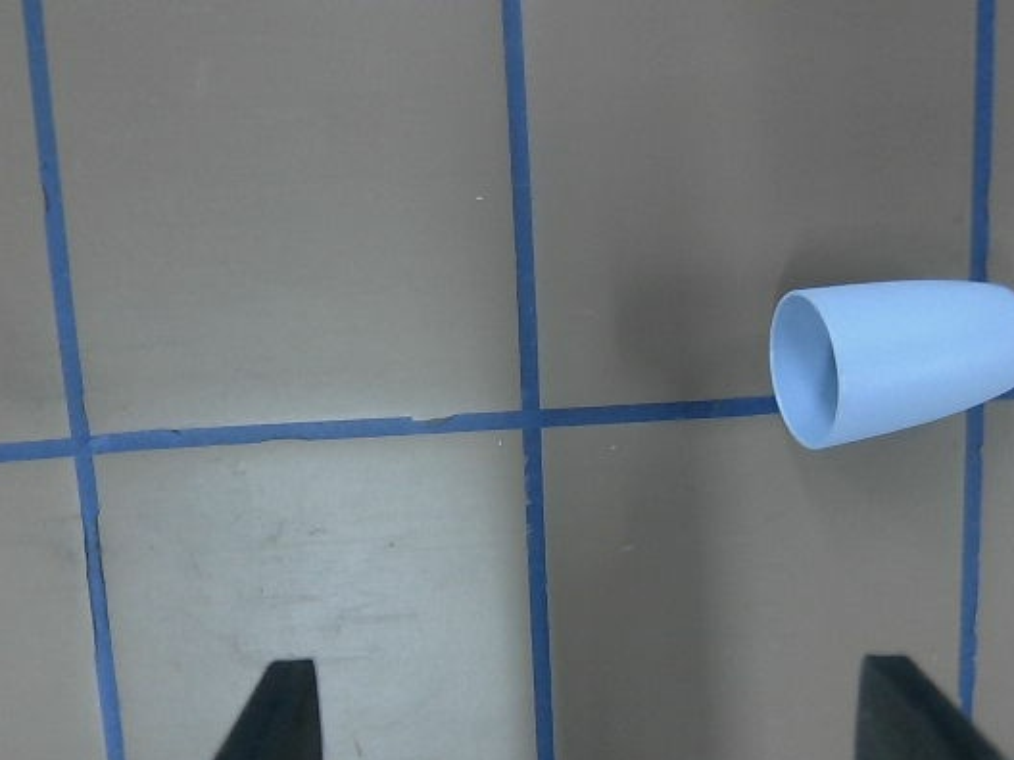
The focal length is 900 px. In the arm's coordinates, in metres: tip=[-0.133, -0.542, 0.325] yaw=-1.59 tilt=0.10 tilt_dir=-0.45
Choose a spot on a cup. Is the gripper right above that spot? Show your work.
Cup: pixel (880, 356)
Spot straight below the gripper: (534, 456)
Error right in the image ≈ 0.160 m
Error up in the image ≈ 0.052 m
Image right, in the arm's axes = (cos(yaw), sin(yaw)) = (cos(-1.59), sin(-1.59)) = (-0.019, -1.000)
Image up, in the arm's axes = (-sin(yaw), cos(yaw)) = (1.000, -0.019)
Move = error right × image right + error up × image up = 0.160 × (-0.019, -1.000) + 0.052 × (1.000, -0.019) = (0.049, -0.161) m
Target = tip + move = (-0.133, -0.542) + (0.049, -0.161) = (-0.084, -0.703) m
Length of the move = √(0.049² + (-0.161)²) = 0.168 m
Lined up (within 0.02 m)? 0.168 ≥ 0.02, so no
